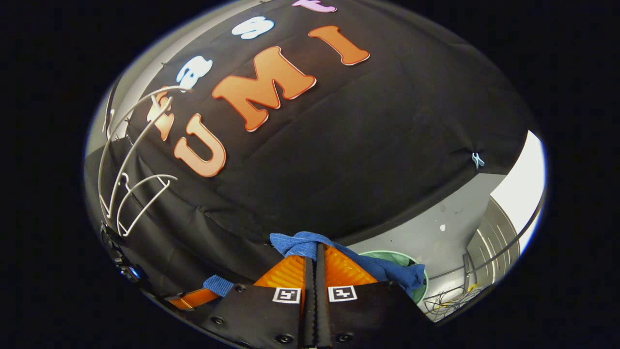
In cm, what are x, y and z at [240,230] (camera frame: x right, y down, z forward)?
(-43.8, 36.8, 85.2)

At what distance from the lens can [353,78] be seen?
53.1 centimetres

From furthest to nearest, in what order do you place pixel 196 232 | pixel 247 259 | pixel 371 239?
pixel 371 239, pixel 247 259, pixel 196 232

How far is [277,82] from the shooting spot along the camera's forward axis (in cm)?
52.7

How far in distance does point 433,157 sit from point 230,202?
4.230ft

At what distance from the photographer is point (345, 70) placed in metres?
0.512

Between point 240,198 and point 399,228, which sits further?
point 399,228

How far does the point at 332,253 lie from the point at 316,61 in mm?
741

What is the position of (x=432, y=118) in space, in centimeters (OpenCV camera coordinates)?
(69.4, -38.2, 61.9)

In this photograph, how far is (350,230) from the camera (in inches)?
40.42

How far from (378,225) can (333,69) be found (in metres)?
1.148

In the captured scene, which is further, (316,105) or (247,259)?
(247,259)

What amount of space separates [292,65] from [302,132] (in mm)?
358

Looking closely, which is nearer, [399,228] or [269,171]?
[269,171]

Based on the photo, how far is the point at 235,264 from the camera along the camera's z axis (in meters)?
0.819

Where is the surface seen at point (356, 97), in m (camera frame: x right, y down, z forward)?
(0.199, -0.401, 0.579)

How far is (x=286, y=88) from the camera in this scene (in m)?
0.546

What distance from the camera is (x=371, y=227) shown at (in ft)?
3.404

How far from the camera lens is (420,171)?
2.630 feet

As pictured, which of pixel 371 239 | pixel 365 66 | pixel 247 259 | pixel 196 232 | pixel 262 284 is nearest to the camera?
pixel 262 284

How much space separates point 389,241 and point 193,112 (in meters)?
1.519

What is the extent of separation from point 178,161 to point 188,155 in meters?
0.102

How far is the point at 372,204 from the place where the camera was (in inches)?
35.82
